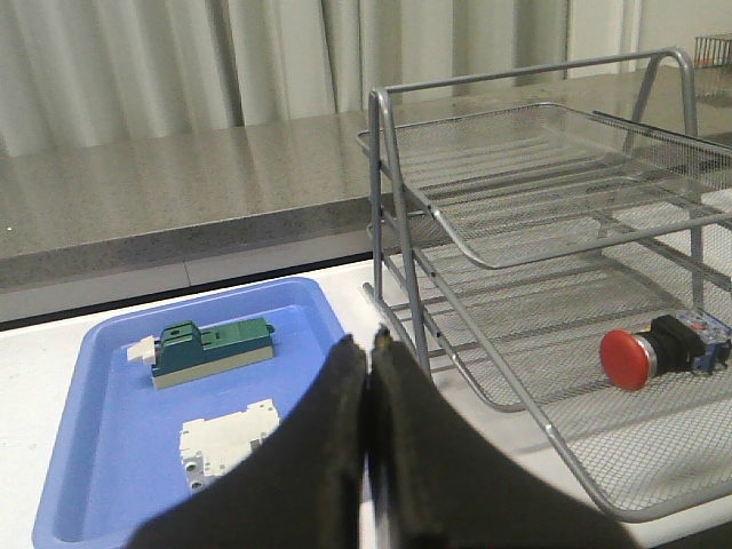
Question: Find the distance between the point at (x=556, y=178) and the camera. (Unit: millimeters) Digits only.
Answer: 543

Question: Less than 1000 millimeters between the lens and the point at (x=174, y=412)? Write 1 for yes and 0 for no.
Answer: 1

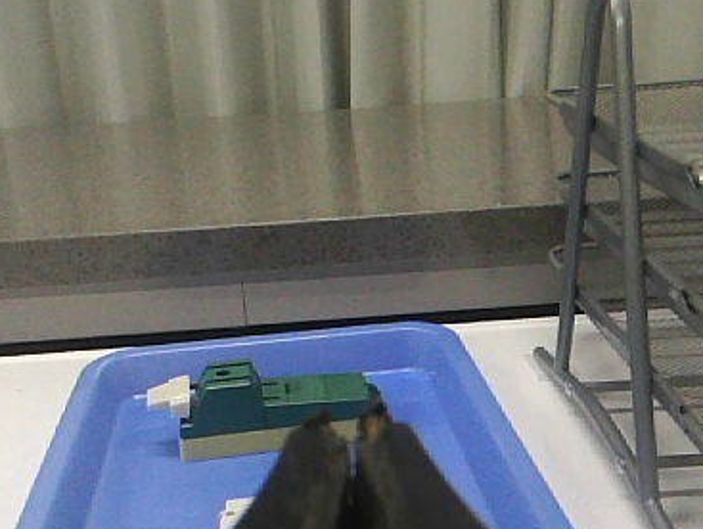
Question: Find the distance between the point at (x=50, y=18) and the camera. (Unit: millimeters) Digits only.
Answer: 1312

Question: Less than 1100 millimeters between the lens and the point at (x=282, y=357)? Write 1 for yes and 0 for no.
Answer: 1

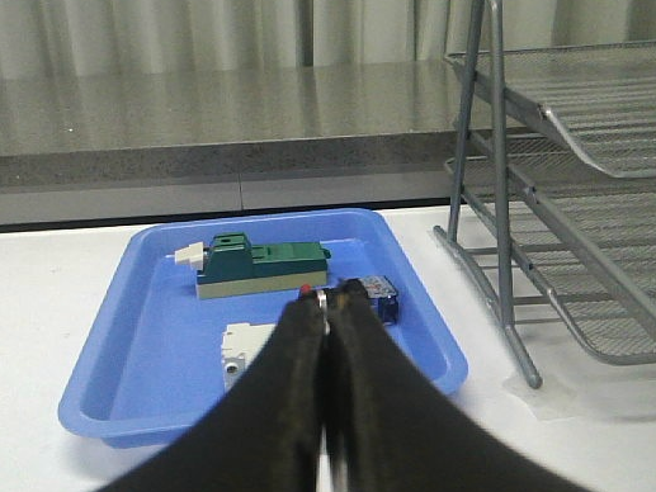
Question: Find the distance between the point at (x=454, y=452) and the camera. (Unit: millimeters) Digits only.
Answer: 71

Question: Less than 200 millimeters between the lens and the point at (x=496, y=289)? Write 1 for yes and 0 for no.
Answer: 0

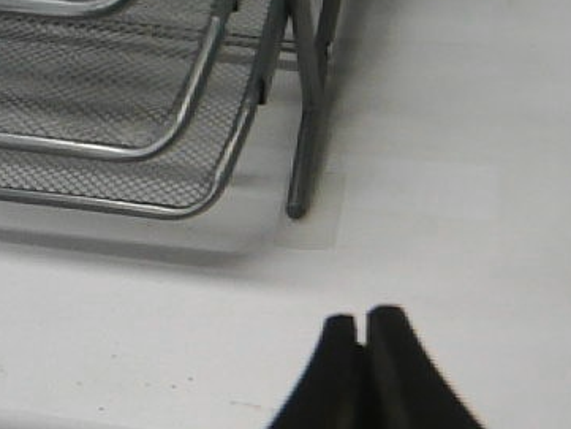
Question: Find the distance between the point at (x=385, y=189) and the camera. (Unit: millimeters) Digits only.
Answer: 381

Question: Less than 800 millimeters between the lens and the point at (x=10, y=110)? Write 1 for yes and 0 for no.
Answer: 1

